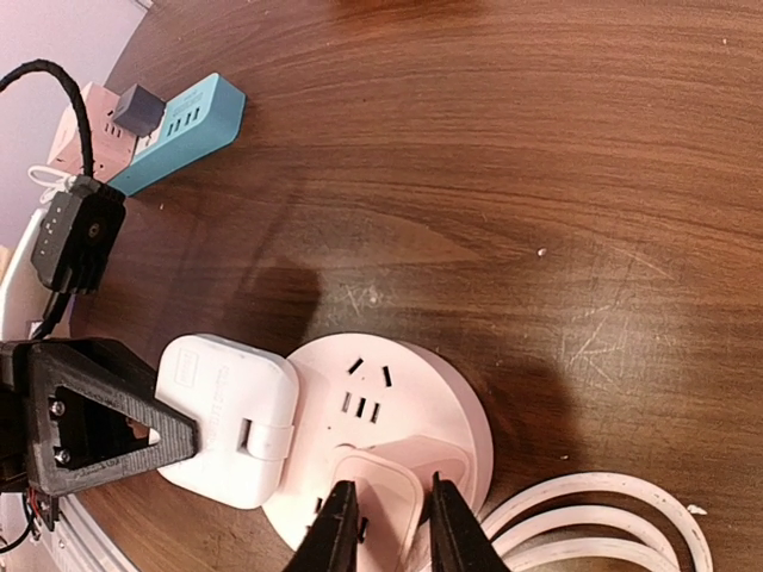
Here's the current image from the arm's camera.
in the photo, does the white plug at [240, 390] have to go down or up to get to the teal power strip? up
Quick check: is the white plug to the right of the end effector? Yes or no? No
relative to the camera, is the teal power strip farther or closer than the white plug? farther
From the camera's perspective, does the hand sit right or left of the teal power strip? right
